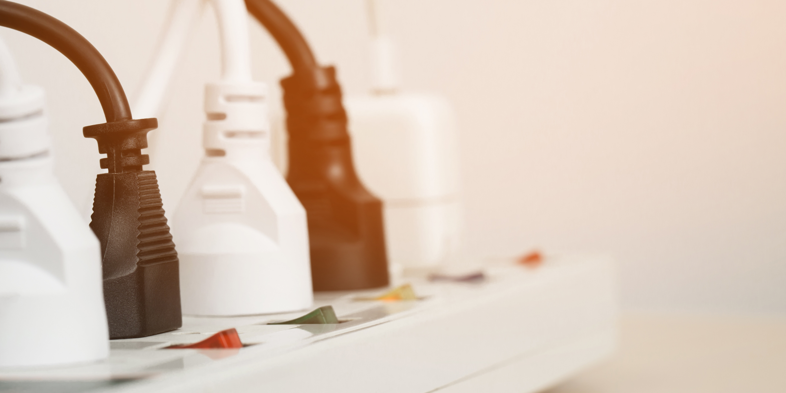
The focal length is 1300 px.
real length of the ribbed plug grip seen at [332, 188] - 0.062 metres.
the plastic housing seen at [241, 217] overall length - 0.057 metres.
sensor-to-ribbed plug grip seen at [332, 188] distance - 0.363 metres.
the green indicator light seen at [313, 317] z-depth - 0.303 metres.
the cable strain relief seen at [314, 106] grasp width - 0.016 metres.
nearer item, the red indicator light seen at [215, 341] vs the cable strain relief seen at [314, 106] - The red indicator light.
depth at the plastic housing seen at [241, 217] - 0.319 metres.
